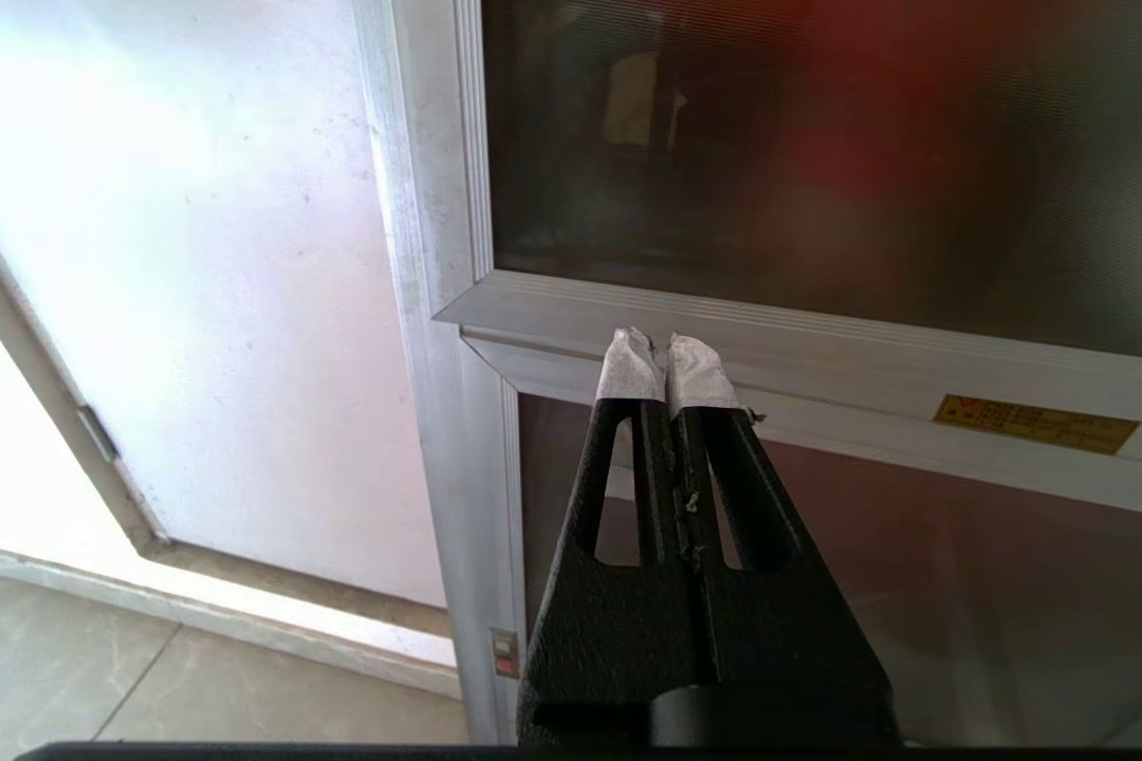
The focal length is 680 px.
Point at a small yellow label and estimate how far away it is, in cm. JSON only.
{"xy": [1034, 423], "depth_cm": 31.8}
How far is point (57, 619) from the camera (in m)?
1.17
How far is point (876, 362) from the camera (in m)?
0.32
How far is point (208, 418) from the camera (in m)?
0.85
